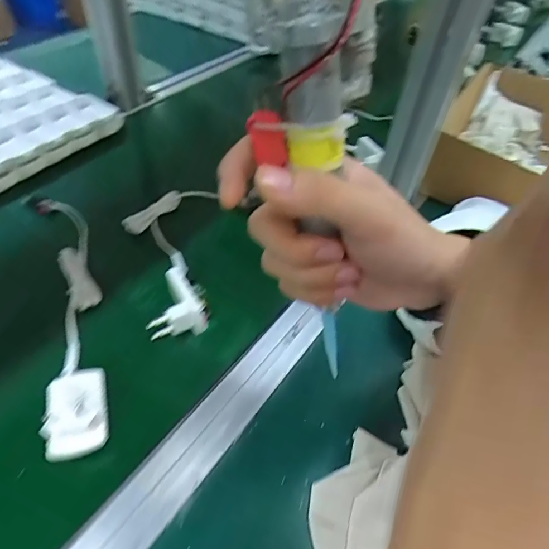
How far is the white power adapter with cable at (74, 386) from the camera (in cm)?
40.4
